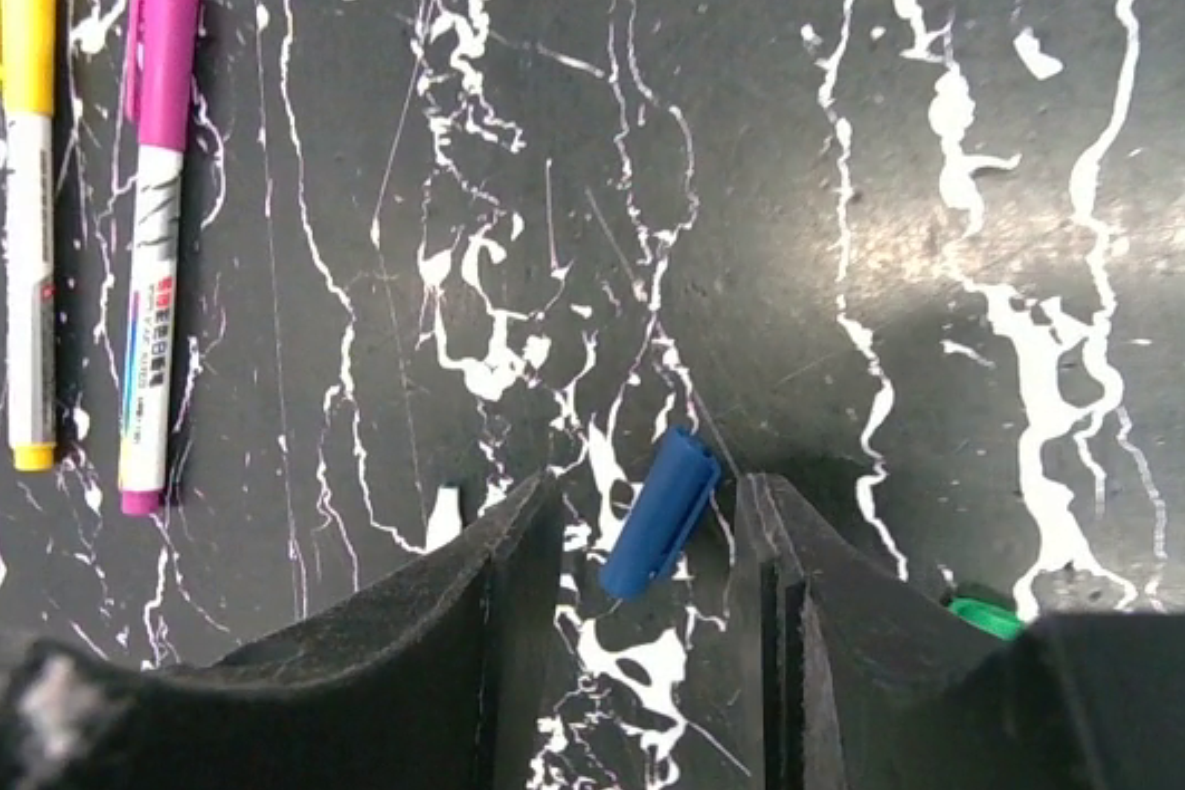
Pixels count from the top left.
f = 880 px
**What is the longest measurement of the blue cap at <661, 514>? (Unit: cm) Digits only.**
4.2

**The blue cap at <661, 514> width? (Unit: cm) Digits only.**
1.5

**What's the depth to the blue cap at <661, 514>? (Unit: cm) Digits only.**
20.0

